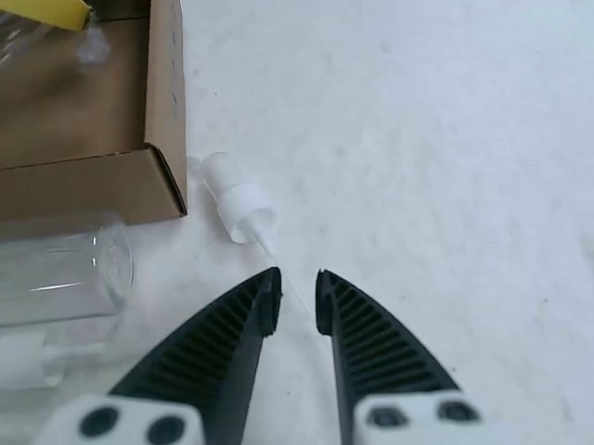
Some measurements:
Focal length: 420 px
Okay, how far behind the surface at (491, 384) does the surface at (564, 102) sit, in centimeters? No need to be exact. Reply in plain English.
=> Relative to the camera, the surface at (564, 102) is deeper than the surface at (491, 384) by 8 cm.
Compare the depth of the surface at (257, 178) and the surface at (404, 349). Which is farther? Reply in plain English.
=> In terms of distance to the camera, between the surface at (257, 178) and the surface at (404, 349) the larger belongs to the surface at (257, 178).
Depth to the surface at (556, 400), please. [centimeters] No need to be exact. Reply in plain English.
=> The z-distance from the camera to the surface at (556, 400) is 17 cm.
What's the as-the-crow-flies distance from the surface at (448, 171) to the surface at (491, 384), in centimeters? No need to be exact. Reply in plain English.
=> The distance separating the surface at (448, 171) and the surface at (491, 384) is roughly 11 cm.
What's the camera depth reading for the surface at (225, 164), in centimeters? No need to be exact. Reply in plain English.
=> The surface at (225, 164) lies at roughly 21 cm from the camera.
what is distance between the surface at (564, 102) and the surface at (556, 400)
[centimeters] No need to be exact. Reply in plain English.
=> distance from the surface at (564, 102) to the surface at (556, 400) is roughly 18 cm
